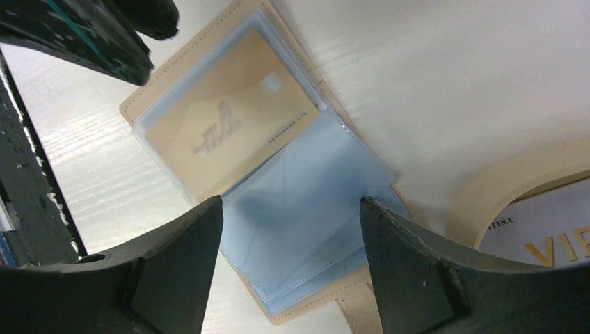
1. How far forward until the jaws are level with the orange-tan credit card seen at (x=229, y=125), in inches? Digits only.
1.4
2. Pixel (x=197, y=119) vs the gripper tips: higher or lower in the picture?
Higher.
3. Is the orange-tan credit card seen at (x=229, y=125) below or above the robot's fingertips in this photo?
Above.
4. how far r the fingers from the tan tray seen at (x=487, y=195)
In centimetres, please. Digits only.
8.4
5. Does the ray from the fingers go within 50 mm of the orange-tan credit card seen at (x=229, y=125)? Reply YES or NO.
YES.
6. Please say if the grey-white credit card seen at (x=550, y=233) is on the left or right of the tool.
right
